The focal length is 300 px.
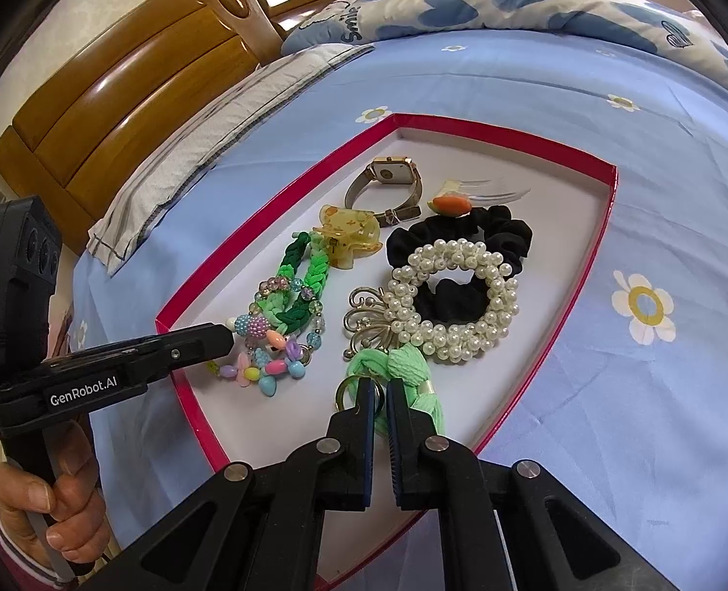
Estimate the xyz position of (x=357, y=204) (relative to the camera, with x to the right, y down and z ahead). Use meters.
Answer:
(-0.006, -0.071, 0.227)

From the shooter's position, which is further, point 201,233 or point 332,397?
point 201,233

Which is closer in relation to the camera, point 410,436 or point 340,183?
point 410,436

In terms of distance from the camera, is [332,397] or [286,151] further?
[286,151]

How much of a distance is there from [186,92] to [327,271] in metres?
0.897

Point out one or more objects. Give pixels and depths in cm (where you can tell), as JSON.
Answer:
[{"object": "wooden headboard", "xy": [125, 98]}, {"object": "watch", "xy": [388, 175], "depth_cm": 22.2}, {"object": "light green knotted keyring", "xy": [408, 369]}, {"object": "pearl bracelet", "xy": [456, 306]}, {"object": "red-rimmed white tray", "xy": [607, 190]}, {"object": "black scrunchie", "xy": [490, 234], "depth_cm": 14.9}]

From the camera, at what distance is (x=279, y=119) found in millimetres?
443

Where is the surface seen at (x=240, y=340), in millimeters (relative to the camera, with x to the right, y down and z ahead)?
(-80, 29, 181)

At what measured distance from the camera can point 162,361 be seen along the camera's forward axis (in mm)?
116

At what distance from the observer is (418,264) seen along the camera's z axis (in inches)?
5.45

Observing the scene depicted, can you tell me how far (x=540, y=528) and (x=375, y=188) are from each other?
23.6 centimetres

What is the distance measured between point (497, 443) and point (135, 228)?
53.7 cm

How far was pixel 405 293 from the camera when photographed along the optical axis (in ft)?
0.456

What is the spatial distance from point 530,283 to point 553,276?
0.59 inches

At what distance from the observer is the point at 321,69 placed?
525 millimetres

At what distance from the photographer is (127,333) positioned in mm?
247

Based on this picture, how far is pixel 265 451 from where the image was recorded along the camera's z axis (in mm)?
137

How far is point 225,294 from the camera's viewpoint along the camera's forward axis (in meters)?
0.216
